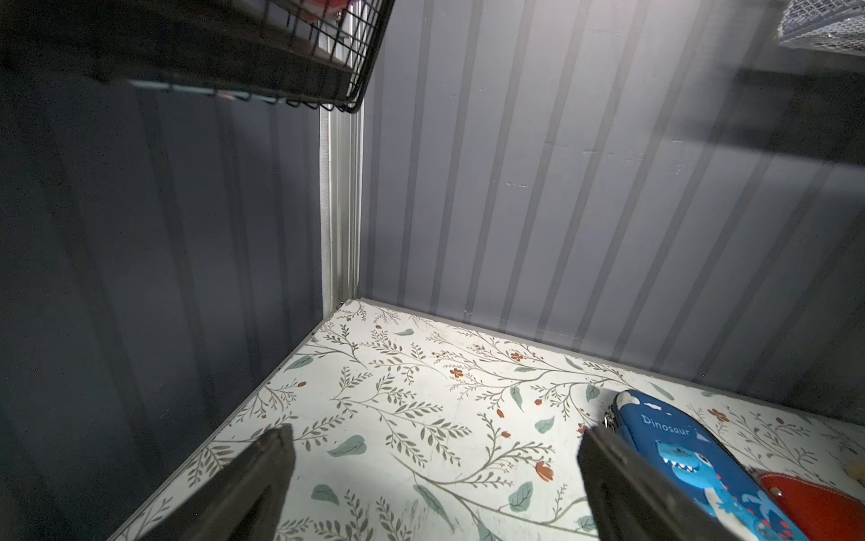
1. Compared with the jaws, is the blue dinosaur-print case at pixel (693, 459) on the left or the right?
right
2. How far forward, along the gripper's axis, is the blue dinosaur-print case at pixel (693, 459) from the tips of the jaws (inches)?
3.8 in
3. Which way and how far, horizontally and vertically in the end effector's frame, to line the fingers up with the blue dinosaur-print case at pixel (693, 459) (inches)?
right: 8.6 in, down: 6.2 in
